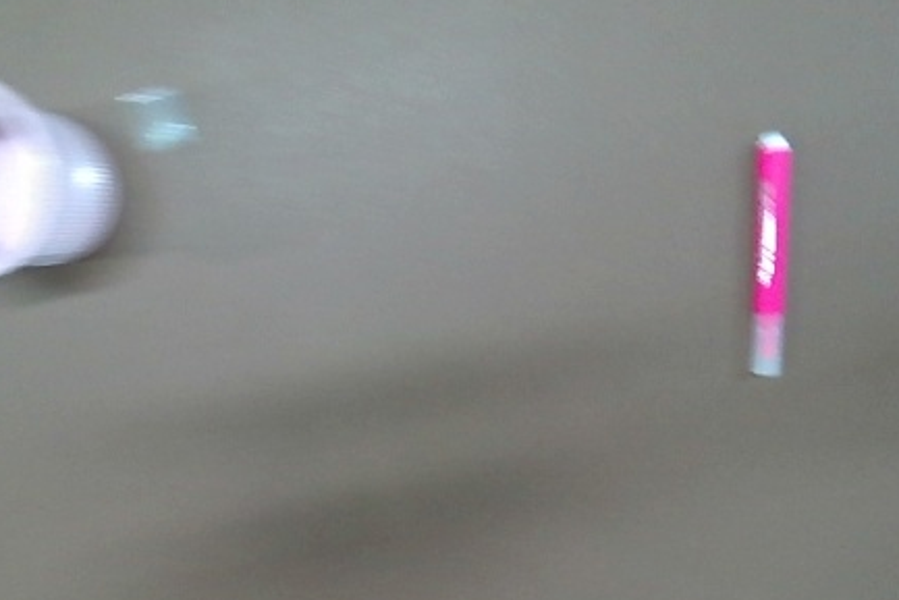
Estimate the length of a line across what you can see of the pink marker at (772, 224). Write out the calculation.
True span: about 13.5 cm
Edges: (768, 376), (775, 134)
Span in the image = sqrt((775 - 768)^2 + (376 - 134)^2) = 242 px
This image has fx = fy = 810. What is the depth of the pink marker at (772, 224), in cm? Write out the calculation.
Distance = focal length * true span / span in the image = 810 * 13.5 / 242 = 45.2 cm
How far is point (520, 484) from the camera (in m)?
0.48
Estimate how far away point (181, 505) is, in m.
0.48
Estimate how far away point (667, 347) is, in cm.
46.3
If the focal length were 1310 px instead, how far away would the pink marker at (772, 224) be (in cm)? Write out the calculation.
Distance = focal length * true span / span in the image = 1310 * 13.5 / 242 = 73.1 cm
